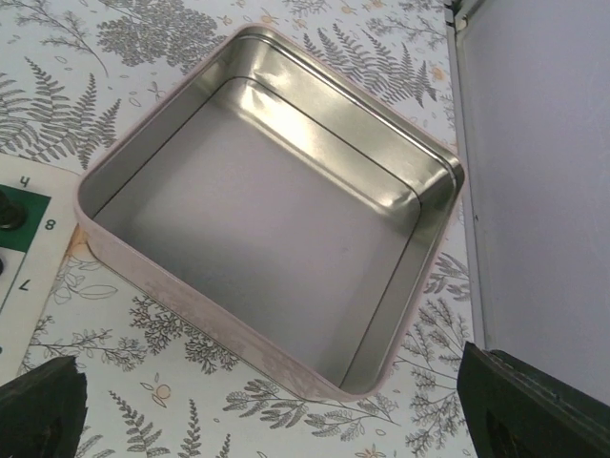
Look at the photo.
### between the point at (x=400, y=164) and the tin at (x=152, y=154) which is further from camera
A) the tin at (x=152, y=154)
B) the point at (x=400, y=164)
B

### between the point at (x=414, y=26) and the point at (x=185, y=26) which is further from camera
A) the point at (x=185, y=26)
B) the point at (x=414, y=26)
B

### between the point at (x=550, y=82) and the point at (x=186, y=157) which is further from camera
A) the point at (x=550, y=82)
B) the point at (x=186, y=157)
A

### Distance of the point at (x=595, y=273) from the lens?
A) 28.8 cm
B) 55.7 cm
C) 7.7 cm
D) 14.8 cm
A

### What's the as-the-crow-flies distance from the point at (x=306, y=233) to the point at (x=550, y=82)?
A) 25.1 cm
B) 54.3 cm
C) 117.6 cm
D) 254.7 cm
A

### What distance separates the point at (x=306, y=233) from the camera?
A) 19.7 cm
B) 13.4 cm
C) 28.9 cm
C

### How far is the tin at (x=152, y=154) from the point at (x=400, y=164)?
A) 18.0 cm
B) 10.5 cm
A

### If you stretched a string from the point at (x=186, y=157) straight to the point at (x=185, y=26), how long would it be?
A) 12.4 cm
B) 49.5 cm
C) 24.8 cm
A

